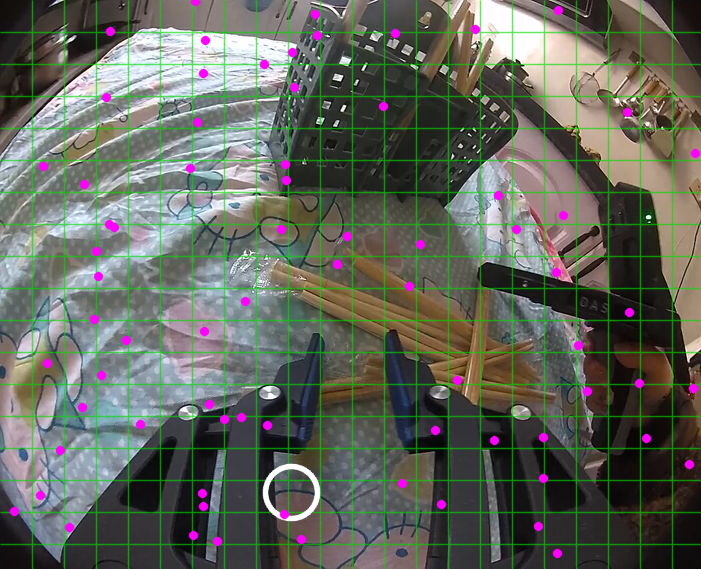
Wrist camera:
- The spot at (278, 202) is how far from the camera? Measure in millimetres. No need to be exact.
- I'd say 157 mm.
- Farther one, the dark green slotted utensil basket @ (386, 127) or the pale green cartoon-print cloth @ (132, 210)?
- Looks like the dark green slotted utensil basket.
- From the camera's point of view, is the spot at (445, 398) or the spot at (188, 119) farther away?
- The spot at (188, 119) lies farther out.
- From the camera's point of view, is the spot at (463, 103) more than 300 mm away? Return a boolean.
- false
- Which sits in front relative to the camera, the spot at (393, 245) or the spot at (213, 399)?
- The spot at (213, 399) is closer to the camera.
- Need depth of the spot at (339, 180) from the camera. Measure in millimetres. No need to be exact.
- I'd say 189 mm.
